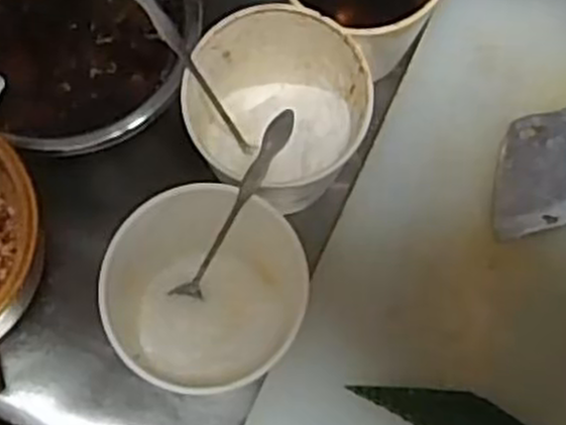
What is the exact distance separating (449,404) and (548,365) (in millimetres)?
77

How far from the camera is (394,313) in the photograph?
0.500 m

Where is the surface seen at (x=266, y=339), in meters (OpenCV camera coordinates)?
(-0.010, 0.078, 0.490)

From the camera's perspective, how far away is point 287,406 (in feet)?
1.603

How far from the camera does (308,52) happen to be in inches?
20.80

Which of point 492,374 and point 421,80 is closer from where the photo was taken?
point 492,374

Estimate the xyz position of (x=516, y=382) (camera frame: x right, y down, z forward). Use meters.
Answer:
(0.144, 0.104, 0.485)

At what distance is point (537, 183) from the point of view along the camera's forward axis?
0.536 metres

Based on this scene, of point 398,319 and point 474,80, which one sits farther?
point 474,80

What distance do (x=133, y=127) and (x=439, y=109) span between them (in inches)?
8.33

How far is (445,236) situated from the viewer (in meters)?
0.525

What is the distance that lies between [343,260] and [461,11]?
0.213 m

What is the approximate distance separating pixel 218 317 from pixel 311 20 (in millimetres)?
194

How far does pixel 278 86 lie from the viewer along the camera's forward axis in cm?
55.5

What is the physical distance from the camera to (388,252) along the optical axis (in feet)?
1.697

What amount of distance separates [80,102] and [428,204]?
238mm

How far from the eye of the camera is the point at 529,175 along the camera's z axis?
539 mm

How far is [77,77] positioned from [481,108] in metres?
0.277

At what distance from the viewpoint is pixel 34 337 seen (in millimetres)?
526

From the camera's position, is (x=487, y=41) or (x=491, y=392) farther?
(x=487, y=41)

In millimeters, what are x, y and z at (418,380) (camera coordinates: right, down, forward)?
(83, 103, 488)
